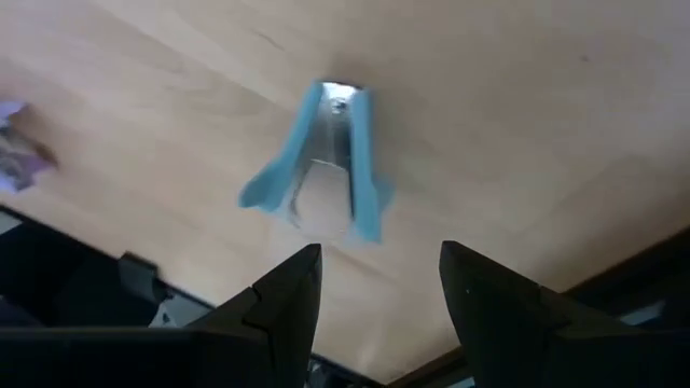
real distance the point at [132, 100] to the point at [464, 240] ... 159 millimetres.
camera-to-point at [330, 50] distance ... 112 millimetres.
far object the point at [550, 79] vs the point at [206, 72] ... The point at [206, 72].
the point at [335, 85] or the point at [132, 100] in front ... The point at [335, 85].
